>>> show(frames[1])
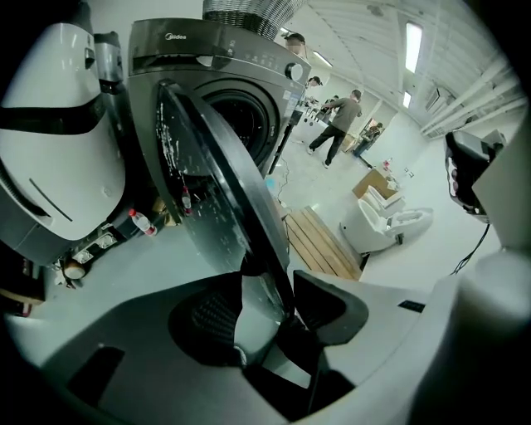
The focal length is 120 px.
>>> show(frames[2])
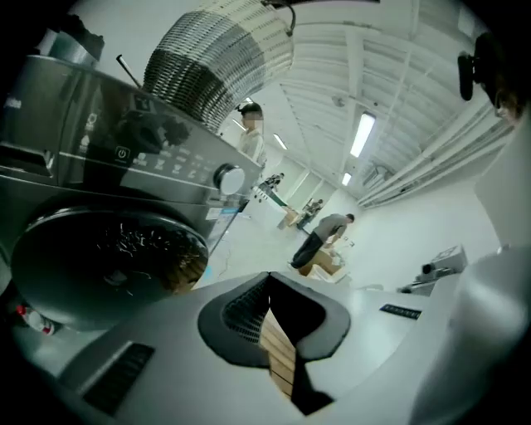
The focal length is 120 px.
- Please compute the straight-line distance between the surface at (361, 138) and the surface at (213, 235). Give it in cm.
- ~234cm
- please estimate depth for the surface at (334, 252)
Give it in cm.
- ~217cm
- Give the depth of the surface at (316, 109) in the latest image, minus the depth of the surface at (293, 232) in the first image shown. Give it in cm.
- 106cm
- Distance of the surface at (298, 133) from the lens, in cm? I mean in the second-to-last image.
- ~284cm
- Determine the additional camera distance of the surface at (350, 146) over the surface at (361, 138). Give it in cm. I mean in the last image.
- ~68cm
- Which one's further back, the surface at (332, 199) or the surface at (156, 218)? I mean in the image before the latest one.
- the surface at (332, 199)
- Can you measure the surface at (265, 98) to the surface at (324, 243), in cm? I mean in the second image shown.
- ~386cm
